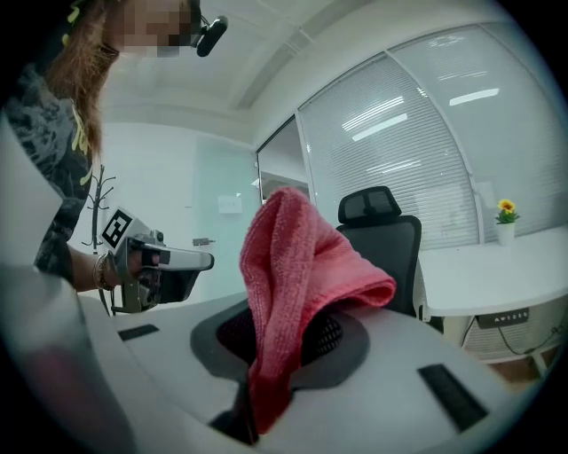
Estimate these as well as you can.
Is the point at column 203, row 113 out past 100 centimetres from the camera?
Yes
Is the point at column 234, row 284 nearer the camera than the point at column 262, row 139, or is it the reverse?
The point at column 234, row 284
Range to the point at column 338, row 182? Answer in centimetres. A rough figure will do. Write numbers in words.
Ninety-seven centimetres
Any idea how far the point at column 203, row 113 is from the point at column 234, row 284? Answer in centimetres. A rough figure will do. Write numbers in words.
Two hundred forty centimetres
From the camera, how far is the point at column 306, row 133? Answer in centimetres. A rough figure will do. Write numbers in words.
One hundred eighteen centimetres
is the point at column 222, row 182 closer than 71 centimetres to the camera
No
